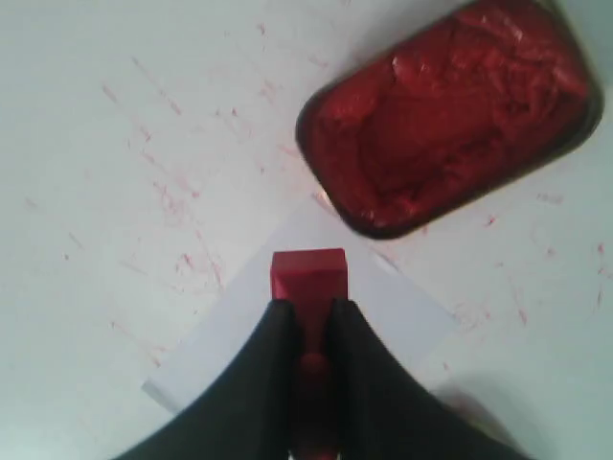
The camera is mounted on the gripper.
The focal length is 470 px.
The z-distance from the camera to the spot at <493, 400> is 26.6 cm.
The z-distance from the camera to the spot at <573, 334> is 25.6 cm.
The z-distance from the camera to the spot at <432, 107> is 23.7 cm.
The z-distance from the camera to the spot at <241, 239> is 26.1 cm.
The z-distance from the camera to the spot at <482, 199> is 24.9 cm.
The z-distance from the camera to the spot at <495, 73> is 23.1 cm.
